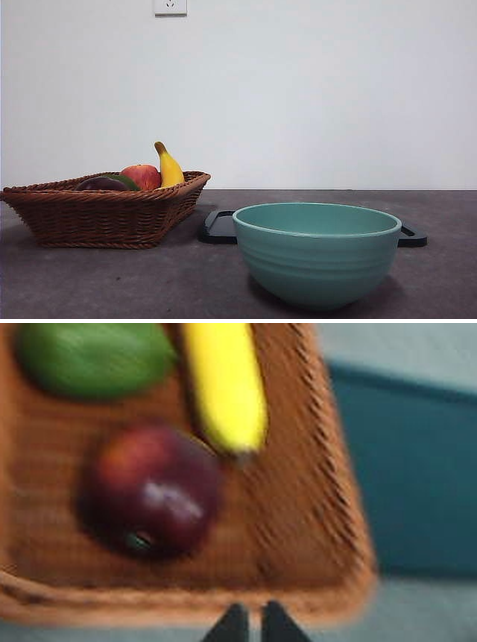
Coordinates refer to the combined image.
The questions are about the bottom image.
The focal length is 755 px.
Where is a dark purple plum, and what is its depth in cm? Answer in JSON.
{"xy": [152, 487], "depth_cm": 33.7}
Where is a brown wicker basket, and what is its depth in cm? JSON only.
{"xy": [12, 477], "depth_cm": 36.0}
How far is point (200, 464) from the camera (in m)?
0.354
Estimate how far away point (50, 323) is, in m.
0.363
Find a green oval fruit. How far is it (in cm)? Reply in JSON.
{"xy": [96, 343], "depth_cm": 36.9}
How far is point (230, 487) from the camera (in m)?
0.420
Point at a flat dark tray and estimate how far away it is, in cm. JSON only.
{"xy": [469, 484], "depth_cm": 52.7}
